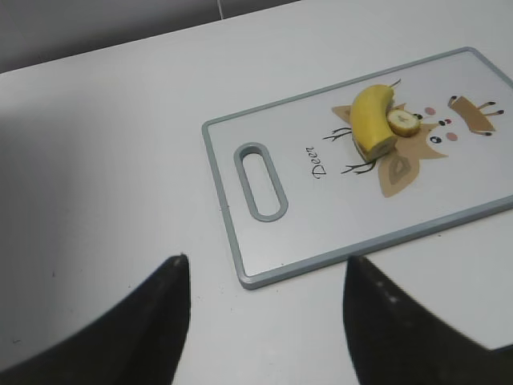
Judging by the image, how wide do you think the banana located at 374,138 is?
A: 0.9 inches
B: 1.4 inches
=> B
